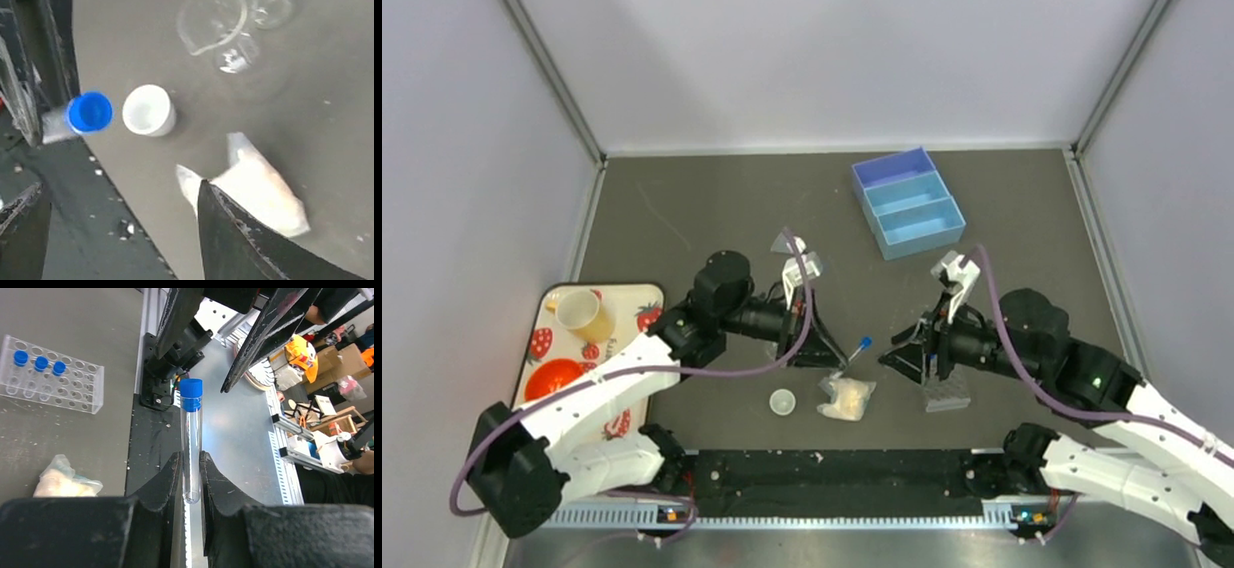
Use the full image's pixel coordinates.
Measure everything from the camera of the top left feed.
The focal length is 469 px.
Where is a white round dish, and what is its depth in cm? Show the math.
Position in the image: (148, 109)
Opposite edges: (121, 111), (175, 111)
Size in pixels = 175 - 121 = 54 px
Real size ≈ 5.0 cm
Depth = focal length × real size / size in pixels = 469 × 5.0 / 54 = 43.4 cm
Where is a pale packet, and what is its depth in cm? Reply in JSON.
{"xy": [256, 195], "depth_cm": 35.7}
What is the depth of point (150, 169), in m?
0.443
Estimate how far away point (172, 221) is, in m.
0.417
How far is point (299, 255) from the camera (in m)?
0.090
